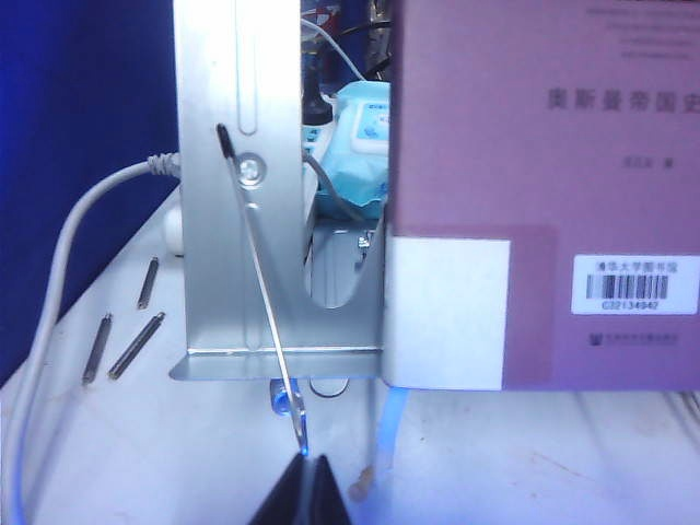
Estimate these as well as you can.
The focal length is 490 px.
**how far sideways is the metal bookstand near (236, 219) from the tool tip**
Left: 1.2 inches.

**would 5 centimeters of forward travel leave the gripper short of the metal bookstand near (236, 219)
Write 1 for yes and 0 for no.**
1

